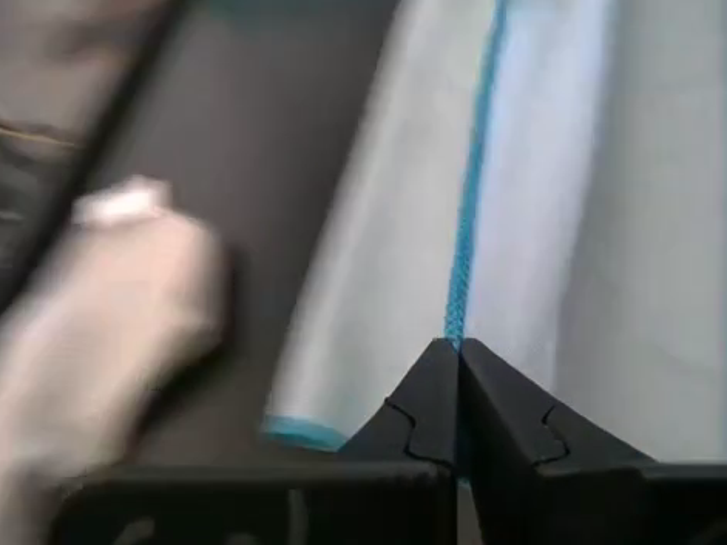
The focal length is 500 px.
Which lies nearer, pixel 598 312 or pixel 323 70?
pixel 598 312

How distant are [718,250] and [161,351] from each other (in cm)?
26.2

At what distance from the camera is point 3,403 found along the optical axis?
0.979 ft

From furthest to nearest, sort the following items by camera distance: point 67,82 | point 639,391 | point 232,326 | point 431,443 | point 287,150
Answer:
point 67,82, point 287,150, point 232,326, point 639,391, point 431,443

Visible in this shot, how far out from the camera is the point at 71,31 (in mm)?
3231

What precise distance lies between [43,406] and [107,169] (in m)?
0.23

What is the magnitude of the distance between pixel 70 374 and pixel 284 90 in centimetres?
23.2

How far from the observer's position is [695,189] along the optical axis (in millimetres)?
188

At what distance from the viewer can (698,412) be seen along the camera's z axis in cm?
15.5

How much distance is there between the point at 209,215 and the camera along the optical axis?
34.6 cm

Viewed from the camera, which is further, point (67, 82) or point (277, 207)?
point (67, 82)

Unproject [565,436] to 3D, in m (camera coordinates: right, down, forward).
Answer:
(0.026, 0.021, 0.062)

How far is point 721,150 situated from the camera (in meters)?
0.19

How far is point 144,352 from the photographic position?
0.913 ft

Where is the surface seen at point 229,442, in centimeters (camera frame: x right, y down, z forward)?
(-6.5, 8.3, 25.0)

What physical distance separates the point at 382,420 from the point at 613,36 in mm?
252

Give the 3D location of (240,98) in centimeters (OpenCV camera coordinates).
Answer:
(-9.4, -13.5, 39.7)

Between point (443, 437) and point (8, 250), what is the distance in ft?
1.51

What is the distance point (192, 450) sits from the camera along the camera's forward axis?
10.22 inches

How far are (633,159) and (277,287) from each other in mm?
190

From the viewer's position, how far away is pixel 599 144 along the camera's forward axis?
217 mm

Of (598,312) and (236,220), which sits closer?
(598,312)

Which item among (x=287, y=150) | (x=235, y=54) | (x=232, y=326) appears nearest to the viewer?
(x=232, y=326)
